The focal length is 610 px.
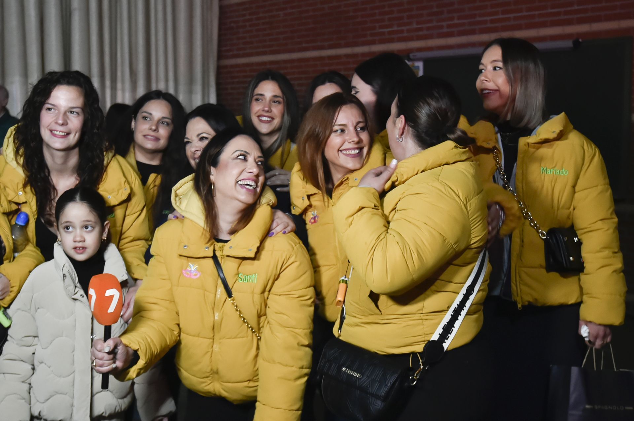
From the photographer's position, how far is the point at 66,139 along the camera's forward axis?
277 centimetres

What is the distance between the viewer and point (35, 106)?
9.18 feet

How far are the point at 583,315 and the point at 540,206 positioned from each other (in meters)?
0.46

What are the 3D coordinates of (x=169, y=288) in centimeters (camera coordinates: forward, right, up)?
(229, -56, -29)

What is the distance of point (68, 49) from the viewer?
20.9 feet

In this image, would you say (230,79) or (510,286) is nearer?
(510,286)

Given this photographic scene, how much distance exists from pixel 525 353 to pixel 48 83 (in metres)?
2.44

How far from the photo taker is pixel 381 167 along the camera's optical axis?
190 cm

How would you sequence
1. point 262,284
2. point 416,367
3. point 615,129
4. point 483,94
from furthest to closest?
point 615,129
point 483,94
point 262,284
point 416,367

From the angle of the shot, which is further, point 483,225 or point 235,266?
point 235,266

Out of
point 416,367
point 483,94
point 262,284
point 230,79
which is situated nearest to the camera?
point 416,367

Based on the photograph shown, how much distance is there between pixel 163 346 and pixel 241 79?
6.11 m

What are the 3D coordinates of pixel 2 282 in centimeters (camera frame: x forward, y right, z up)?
(266, -138, -31)

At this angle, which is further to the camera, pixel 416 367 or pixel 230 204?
pixel 230 204

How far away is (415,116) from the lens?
6.13 ft

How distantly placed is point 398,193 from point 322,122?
2.87ft

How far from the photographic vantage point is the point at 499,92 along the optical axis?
2551 mm

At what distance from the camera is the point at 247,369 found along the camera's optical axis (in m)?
2.21

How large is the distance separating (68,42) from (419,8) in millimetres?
3702

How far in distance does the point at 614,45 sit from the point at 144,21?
16.2 ft

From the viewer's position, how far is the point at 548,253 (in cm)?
240

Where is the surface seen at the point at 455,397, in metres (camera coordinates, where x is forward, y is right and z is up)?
(1.75, 0.40, -0.54)

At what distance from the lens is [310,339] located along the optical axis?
221 cm
